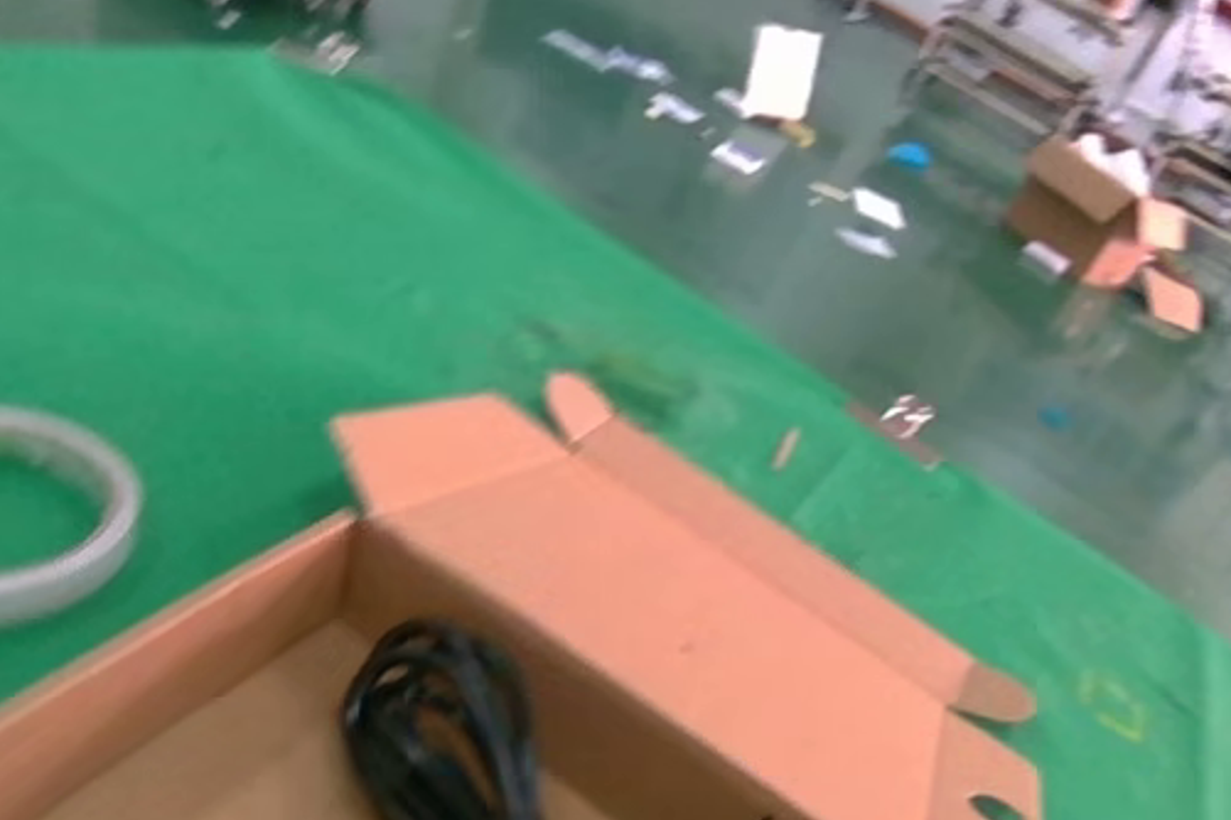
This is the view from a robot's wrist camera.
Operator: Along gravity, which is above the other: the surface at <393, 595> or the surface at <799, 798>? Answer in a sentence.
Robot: It's the surface at <799, 798>.
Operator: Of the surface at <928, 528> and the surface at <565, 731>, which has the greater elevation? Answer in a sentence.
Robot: The surface at <565, 731> is higher.
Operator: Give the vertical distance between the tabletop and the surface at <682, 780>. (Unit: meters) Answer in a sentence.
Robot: Its height is 0.035 meters.
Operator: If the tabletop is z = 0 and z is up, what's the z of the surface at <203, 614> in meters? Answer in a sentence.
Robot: It's 0.048 meters up.
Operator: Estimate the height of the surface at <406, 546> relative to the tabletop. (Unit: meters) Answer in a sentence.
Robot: Its height is 0.048 meters.
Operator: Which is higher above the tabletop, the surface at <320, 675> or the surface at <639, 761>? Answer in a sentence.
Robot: It's the surface at <639, 761>.
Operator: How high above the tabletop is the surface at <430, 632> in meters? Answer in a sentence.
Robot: It's 0.034 meters up.
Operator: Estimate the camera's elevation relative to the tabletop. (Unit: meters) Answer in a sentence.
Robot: The camera is at 0.296 meters.
